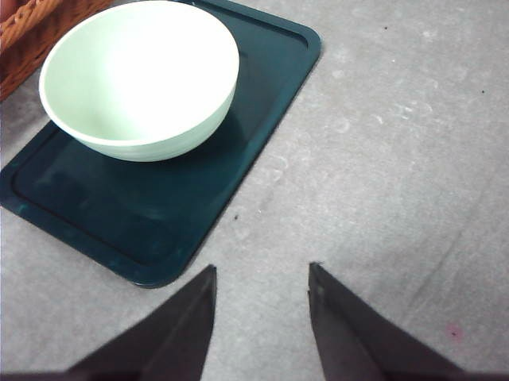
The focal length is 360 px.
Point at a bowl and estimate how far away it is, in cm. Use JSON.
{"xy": [137, 82], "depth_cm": 29.1}
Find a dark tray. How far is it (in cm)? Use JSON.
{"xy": [140, 217], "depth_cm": 25.5}
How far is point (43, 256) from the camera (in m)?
0.246
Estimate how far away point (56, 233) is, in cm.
24.6
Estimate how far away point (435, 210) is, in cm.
26.0
